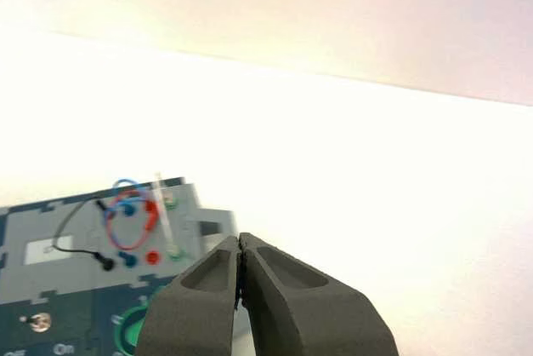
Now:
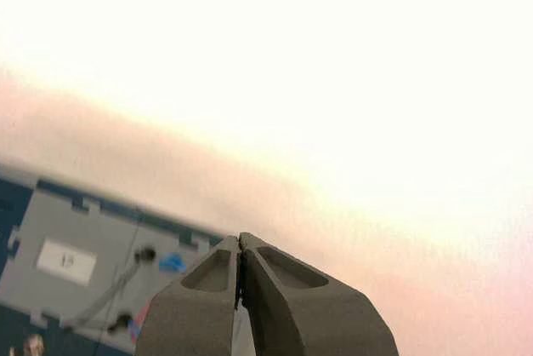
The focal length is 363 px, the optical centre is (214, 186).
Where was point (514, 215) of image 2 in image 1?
[441, 275]
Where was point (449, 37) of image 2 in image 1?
[347, 141]
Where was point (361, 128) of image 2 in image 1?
[292, 220]
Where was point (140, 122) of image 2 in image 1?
hidden
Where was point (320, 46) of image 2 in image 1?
[247, 161]
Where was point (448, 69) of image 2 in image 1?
[352, 164]
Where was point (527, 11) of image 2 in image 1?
[399, 115]
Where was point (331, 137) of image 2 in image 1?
[268, 232]
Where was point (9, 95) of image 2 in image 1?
out of view
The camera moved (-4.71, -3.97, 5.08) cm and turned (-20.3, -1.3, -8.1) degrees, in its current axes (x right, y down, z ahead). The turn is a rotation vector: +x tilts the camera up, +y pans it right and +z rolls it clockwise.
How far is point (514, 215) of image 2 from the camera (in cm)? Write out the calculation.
Match in image 1: (441, 275)
Lens distortion: small
Without the rotation = (441, 275) rotated by (20.3, 1.3, 8.1) degrees = (438, 176)
Shift in x = 438 − 514 = -76 px
Pixels from centre = 438 − 214 = 224 px
Depth = (focal length × move right − pixels from centre × move ahead) ÷ shift = (363 × (-4.71) − 224 × 5.08) ÷ (-76) = (-1709.73 − 1137.92) ÷ (-76) = -2847.65 ÷ (-76) = 37.5 cm
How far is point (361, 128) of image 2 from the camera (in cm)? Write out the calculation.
Match in image 1: (292, 220)
Lens distortion: small
Without the rotation = (292, 220) rotated by (20.3, 1.3, 8.1) degrees = (306, 101)
Shift in x = 306 − 361 = -55 px
Pixels from centre = 306 − 214 = 92 px
Depth = (focal length × move right − pixels from centre × move ahead) ÷ shift = (363 × (-4.71) − 92 × 5.08) ÷ (-55) = (-1709.73 − 467.36) ÷ (-55) = -2177.09 ÷ (-55) = 39.6 cm
